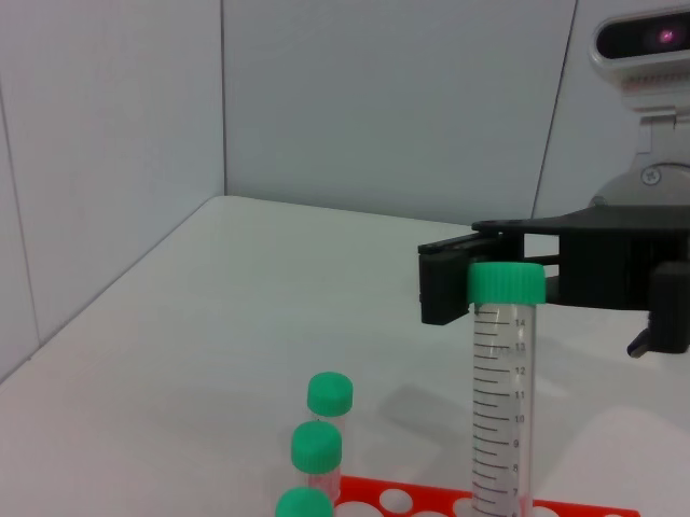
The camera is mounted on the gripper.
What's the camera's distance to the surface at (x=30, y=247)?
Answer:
0.483 m, roughly.
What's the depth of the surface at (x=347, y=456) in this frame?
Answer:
0.433 m.
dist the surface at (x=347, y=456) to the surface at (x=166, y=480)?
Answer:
Estimated: 0.115 m.
